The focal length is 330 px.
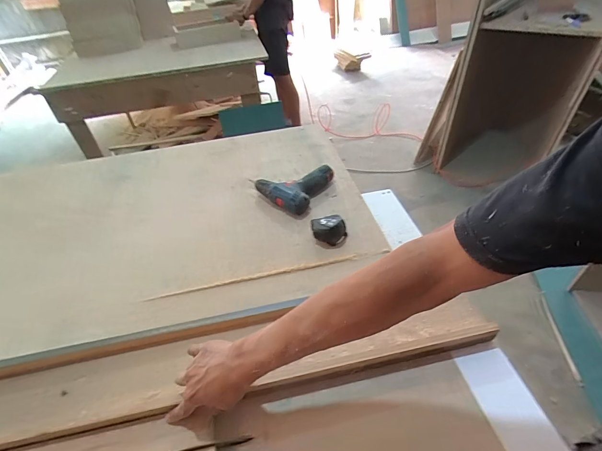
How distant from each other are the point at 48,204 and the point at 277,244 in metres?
0.653

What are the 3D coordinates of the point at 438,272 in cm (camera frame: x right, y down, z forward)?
(13.4, 4.6, 32.0)

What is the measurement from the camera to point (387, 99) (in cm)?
264.6

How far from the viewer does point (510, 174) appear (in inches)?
82.07

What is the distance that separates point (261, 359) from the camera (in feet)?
1.310

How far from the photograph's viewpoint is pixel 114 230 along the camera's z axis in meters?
0.812

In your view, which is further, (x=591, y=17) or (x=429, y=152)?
(x=429, y=152)

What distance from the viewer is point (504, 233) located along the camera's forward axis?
279 mm

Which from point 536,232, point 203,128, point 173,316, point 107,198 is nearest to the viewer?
point 536,232

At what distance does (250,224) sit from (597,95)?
2.349 m

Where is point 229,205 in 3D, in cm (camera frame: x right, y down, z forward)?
(-18.8, -5.4, 86.4)

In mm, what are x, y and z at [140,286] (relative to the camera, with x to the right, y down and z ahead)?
(-336, 127, 686)

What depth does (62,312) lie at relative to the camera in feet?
2.174

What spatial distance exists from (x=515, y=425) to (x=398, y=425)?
0.541 ft

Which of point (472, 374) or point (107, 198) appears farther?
point (107, 198)

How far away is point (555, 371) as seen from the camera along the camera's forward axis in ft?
4.150

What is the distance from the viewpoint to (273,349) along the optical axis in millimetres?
395

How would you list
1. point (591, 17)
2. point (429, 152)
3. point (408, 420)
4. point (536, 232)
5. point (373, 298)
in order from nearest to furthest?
point (536, 232), point (373, 298), point (408, 420), point (591, 17), point (429, 152)

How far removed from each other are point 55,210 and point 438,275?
38.32 inches

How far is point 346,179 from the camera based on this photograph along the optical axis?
3.029 feet

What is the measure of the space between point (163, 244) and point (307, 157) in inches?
20.11

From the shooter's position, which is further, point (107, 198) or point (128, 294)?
point (107, 198)

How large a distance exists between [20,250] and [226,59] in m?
1.350
